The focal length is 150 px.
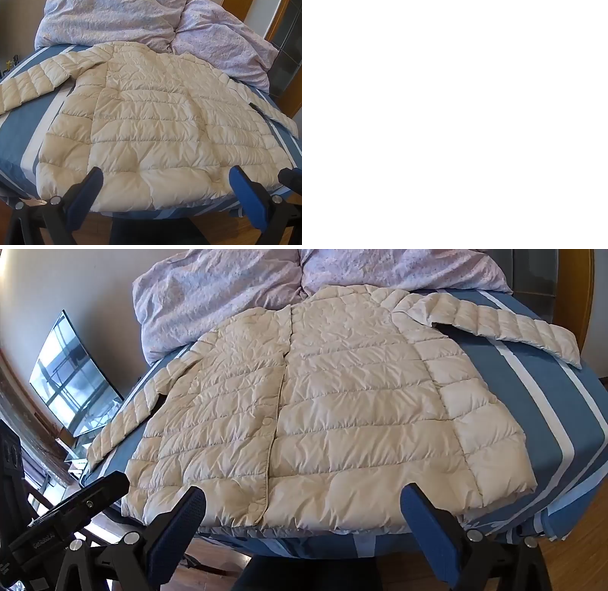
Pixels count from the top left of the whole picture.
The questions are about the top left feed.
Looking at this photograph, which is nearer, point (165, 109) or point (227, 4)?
point (165, 109)

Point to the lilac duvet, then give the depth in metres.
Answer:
[118, 12], 0.488 metres

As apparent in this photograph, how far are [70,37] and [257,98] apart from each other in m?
0.804

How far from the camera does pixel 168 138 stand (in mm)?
263

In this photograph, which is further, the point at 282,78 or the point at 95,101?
the point at 282,78

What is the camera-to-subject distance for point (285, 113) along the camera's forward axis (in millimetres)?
1283

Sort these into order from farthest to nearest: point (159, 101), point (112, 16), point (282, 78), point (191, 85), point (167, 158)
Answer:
point (282, 78)
point (112, 16)
point (191, 85)
point (159, 101)
point (167, 158)

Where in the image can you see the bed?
(7, 142)

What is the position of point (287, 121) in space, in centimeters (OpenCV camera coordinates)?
(53.4, -0.6, 42.1)

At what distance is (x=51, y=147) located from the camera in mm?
199

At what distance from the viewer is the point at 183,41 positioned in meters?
0.589

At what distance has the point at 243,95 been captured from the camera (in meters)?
0.451

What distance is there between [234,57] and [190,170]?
0.612 meters

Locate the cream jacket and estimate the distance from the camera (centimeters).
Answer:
(157, 123), 28.3 centimeters

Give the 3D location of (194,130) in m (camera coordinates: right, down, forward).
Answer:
(0.084, 0.016, 0.287)

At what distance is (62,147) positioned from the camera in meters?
0.216

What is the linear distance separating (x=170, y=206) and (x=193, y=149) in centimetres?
11.0

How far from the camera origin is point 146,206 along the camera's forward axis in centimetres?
17.8

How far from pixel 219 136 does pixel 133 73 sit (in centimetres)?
25.6

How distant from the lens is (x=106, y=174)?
0.679 ft
